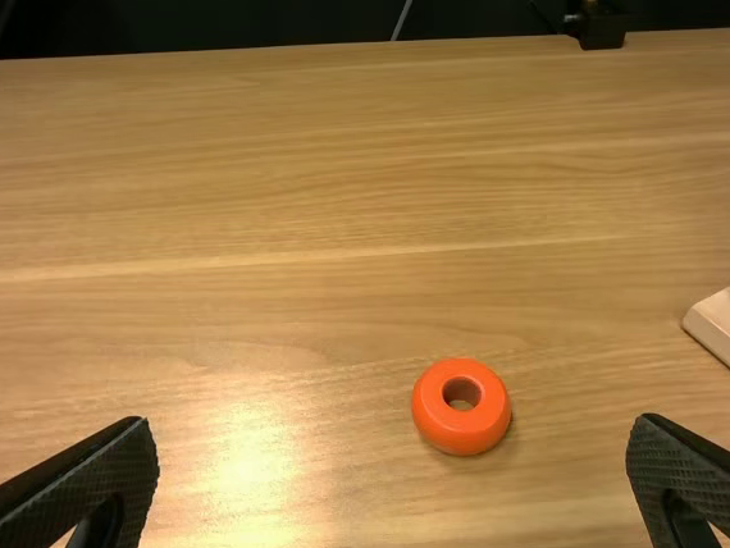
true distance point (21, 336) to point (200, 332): 9.7 cm
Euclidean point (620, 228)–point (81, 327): 32.7 cm
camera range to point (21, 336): 27.5 cm
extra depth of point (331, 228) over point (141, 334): 5.7 cm
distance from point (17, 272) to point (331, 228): 19.3 cm
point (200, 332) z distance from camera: 27.1 cm
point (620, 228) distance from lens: 31.5 cm
